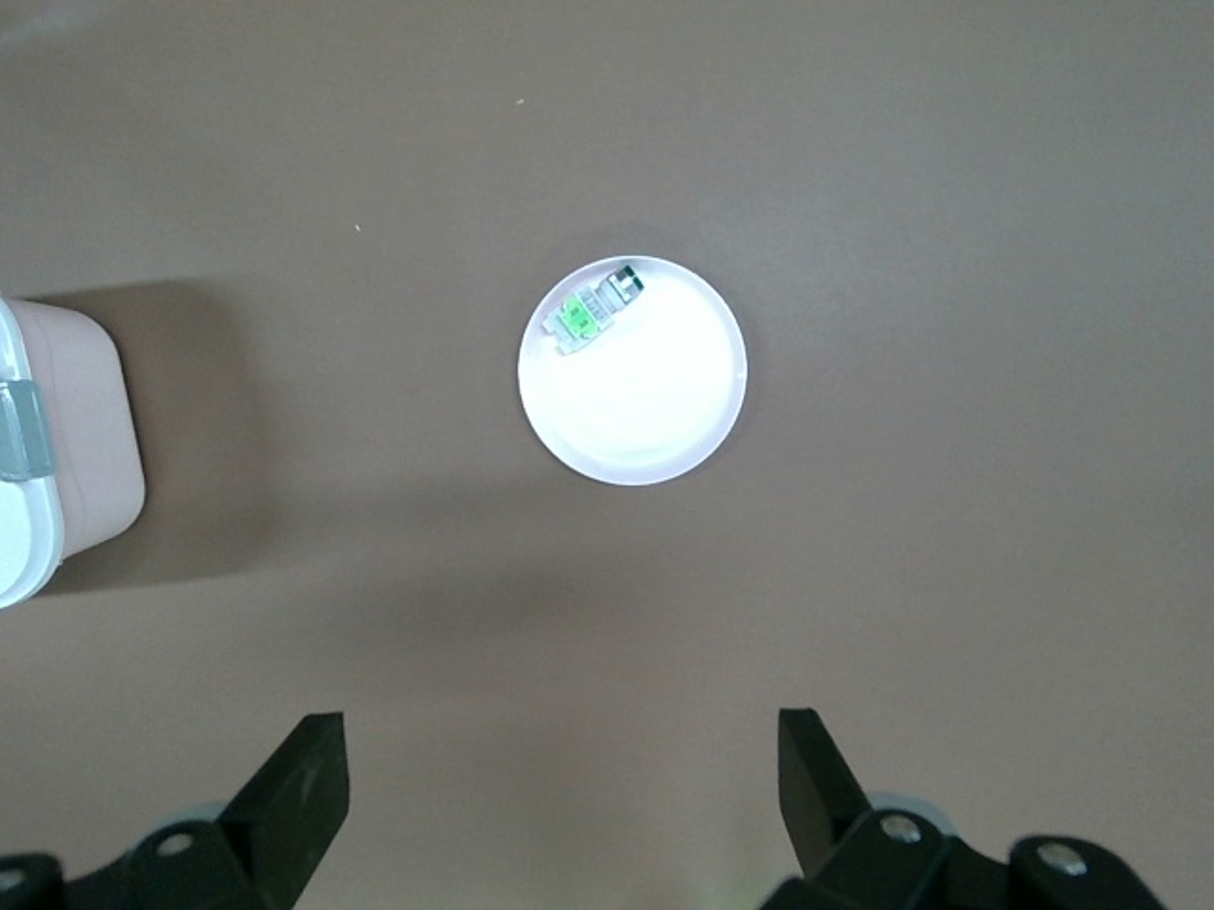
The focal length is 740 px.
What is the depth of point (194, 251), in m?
0.610
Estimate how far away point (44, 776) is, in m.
0.679
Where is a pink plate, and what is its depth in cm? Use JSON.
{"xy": [655, 408], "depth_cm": 60.5}
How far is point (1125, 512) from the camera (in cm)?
60.6
